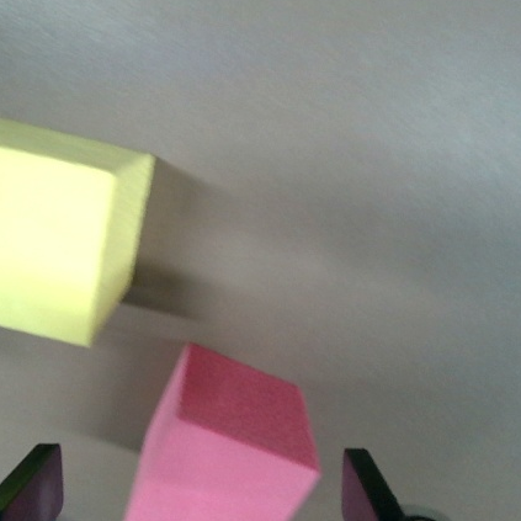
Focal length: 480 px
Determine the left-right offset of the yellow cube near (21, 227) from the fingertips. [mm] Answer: Left 55 mm
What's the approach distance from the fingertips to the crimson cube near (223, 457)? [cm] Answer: 1.5 cm
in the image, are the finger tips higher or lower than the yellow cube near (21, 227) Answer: Lower
